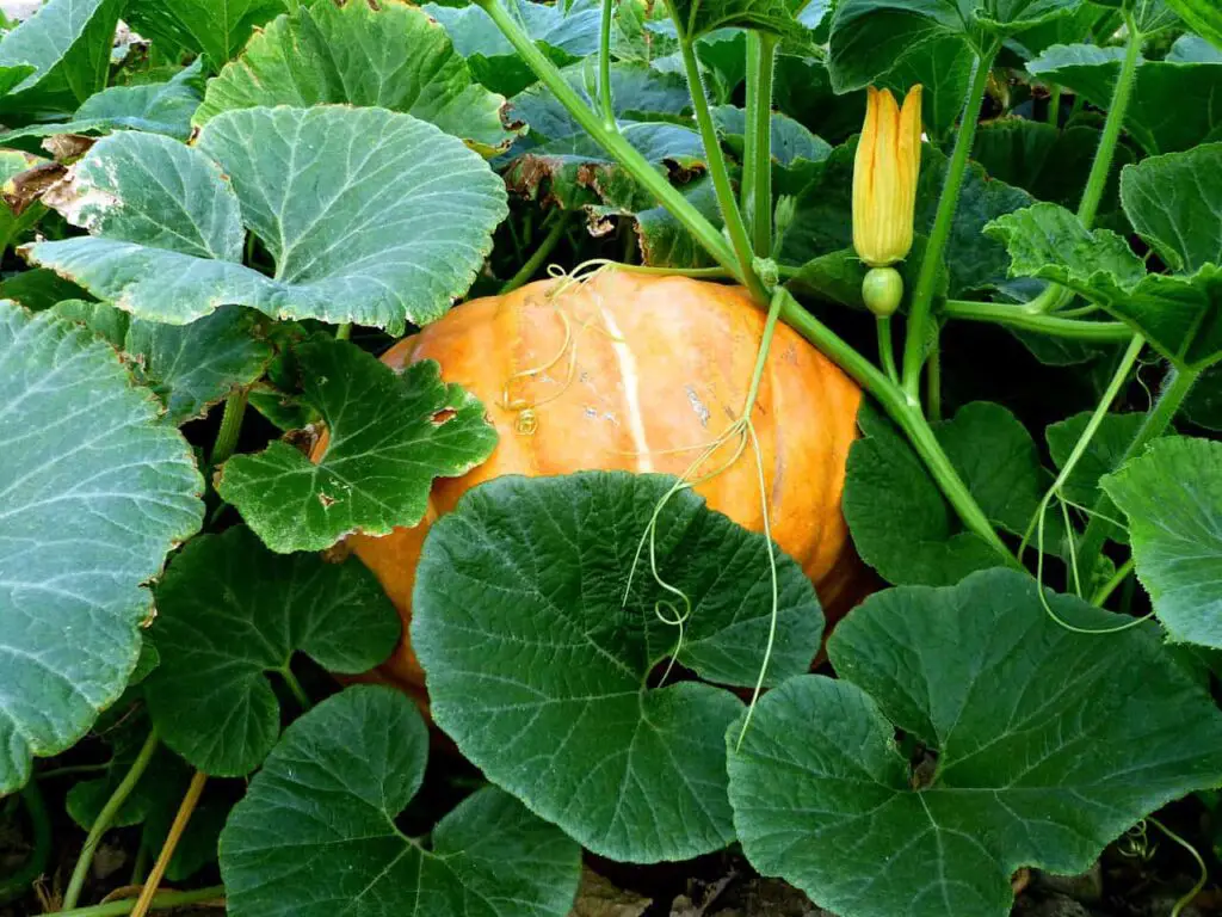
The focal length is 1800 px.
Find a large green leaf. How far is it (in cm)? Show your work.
Location: (297, 201)
Edge pixels: (30, 248), (503, 211)
Apparent size = √((503 - 30)² + (248 - 211)²) = 474 px
Real size ≈ 26.9 cm
Distance = focal length × real size / apparent size = 1800 × 26.9 / 474 = 102.2 cm
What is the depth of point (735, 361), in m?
1.107
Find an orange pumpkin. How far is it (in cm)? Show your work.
Location: (639, 411)
Edge pixels: (319, 444), (855, 422)
Apparent size = √((855 - 319)² + (444 - 422)²) = 536 px
Real size ≈ 32.8 cm
Distance = focal length × real size / apparent size = 1800 × 32.8 / 536 = 110.1 cm
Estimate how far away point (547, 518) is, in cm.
100.0
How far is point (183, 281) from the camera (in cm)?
94.9
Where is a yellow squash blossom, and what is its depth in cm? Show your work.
Location: (887, 177)
Edge pixels: (877, 265), (889, 92)
Apparent size = √((889 - 877)² + (265 - 92)²) = 173 px
Real size ≈ 10.4 cm
Distance = focal length × real size / apparent size = 1800 × 10.4 / 173 = 108.2 cm
